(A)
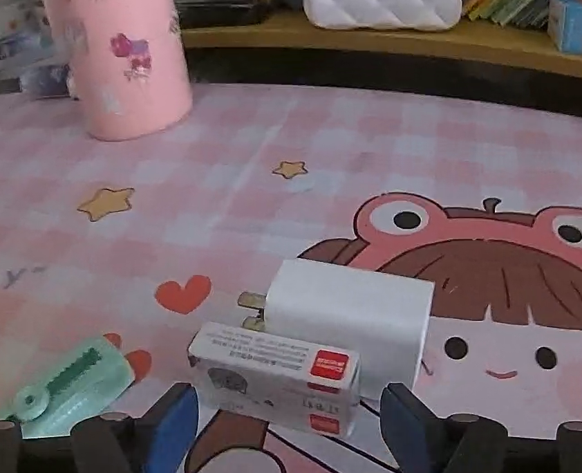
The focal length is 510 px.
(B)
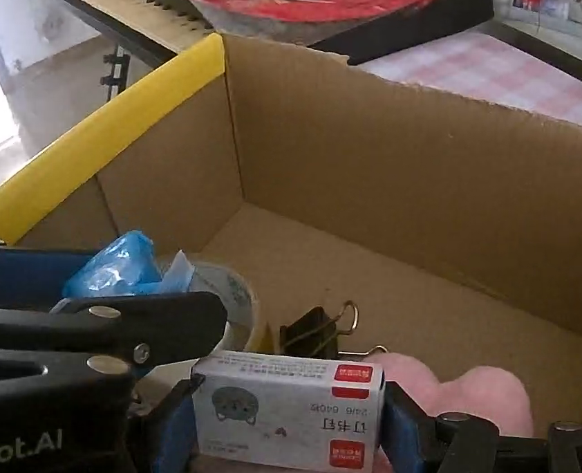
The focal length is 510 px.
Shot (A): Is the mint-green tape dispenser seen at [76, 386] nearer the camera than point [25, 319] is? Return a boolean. true
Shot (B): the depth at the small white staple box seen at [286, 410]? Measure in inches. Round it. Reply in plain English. The small white staple box seen at [286, 410] sits about 5 inches away.
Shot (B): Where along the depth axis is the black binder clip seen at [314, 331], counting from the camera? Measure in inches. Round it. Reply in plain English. It's 10 inches away.
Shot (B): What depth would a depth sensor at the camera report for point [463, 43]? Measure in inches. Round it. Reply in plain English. 20 inches from the camera.
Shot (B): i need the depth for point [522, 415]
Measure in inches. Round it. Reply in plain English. Approximately 6 inches.
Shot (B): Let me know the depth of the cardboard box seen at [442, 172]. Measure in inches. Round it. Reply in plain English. Depth: 9 inches.
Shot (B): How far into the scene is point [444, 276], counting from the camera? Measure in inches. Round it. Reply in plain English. Approximately 11 inches.
